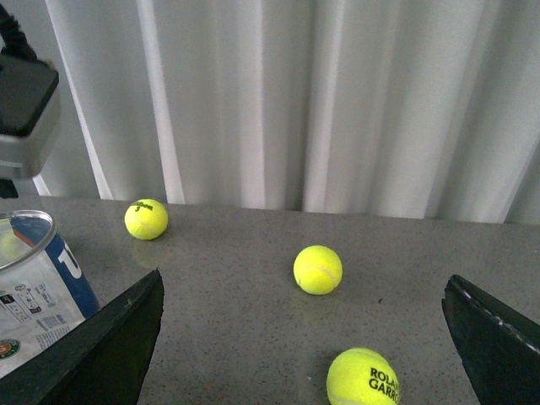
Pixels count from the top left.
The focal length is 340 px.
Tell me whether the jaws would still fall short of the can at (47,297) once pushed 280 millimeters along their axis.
no
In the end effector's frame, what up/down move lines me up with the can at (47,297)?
126 millimeters down
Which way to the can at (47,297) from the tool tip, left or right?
left
